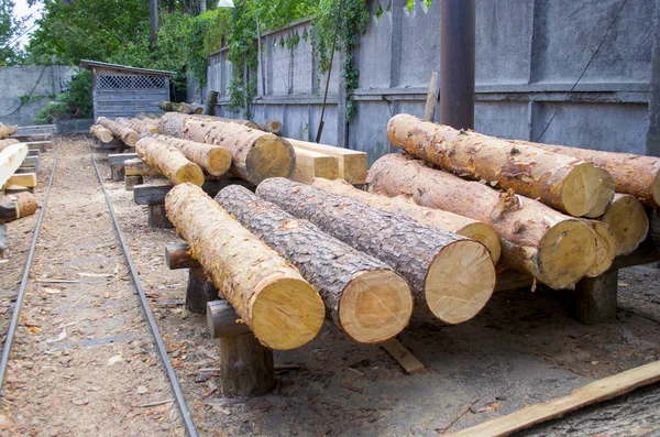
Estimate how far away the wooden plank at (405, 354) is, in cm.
457.0
